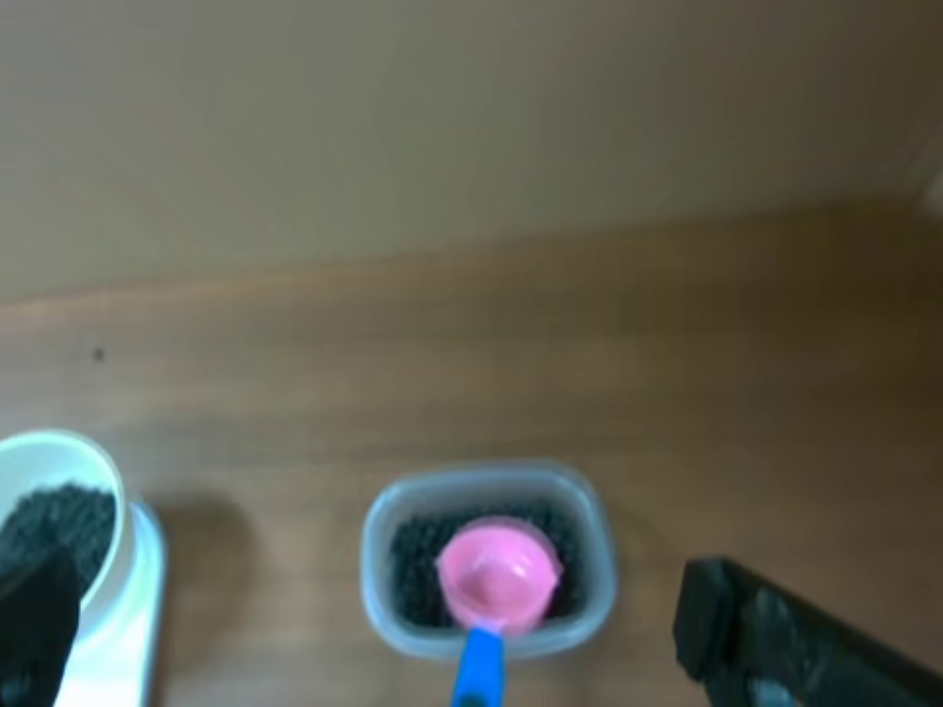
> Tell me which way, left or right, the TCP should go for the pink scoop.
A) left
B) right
B)
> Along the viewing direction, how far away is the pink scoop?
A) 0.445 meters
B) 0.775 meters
A)
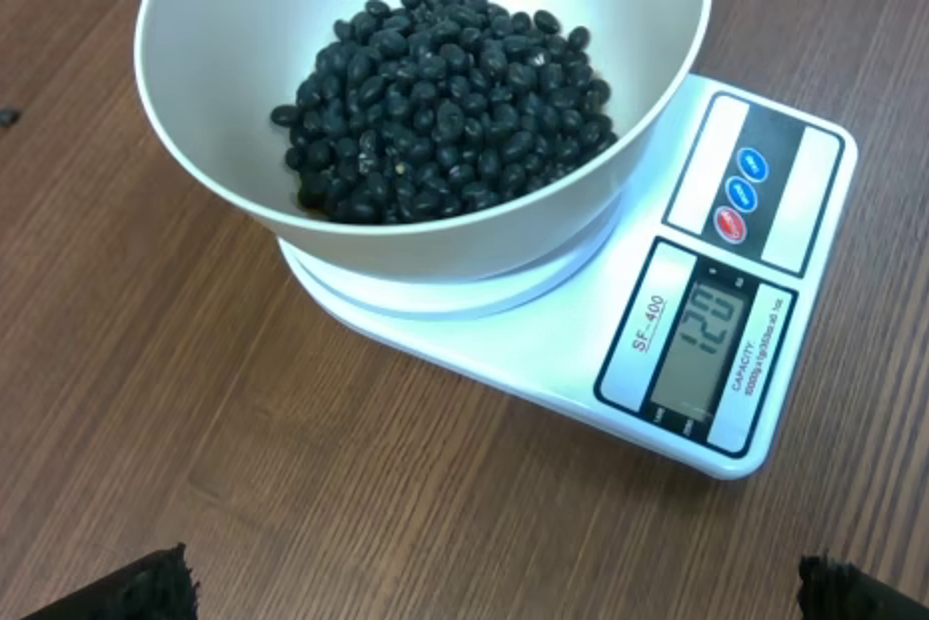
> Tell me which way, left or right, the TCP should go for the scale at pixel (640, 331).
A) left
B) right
B)
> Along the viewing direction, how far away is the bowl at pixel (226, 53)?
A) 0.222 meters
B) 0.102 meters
A)
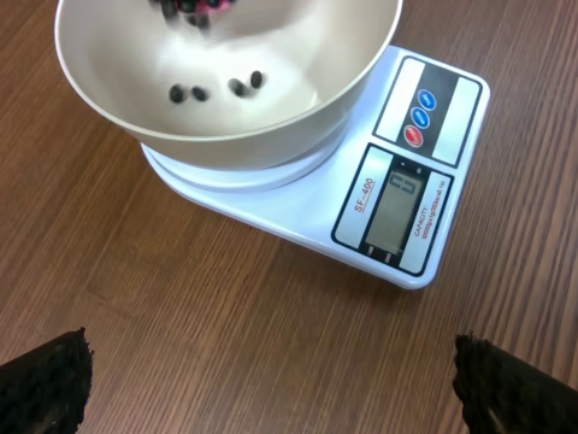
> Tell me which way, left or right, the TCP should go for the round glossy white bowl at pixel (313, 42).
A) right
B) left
A)
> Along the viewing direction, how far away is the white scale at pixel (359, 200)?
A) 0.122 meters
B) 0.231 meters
B)
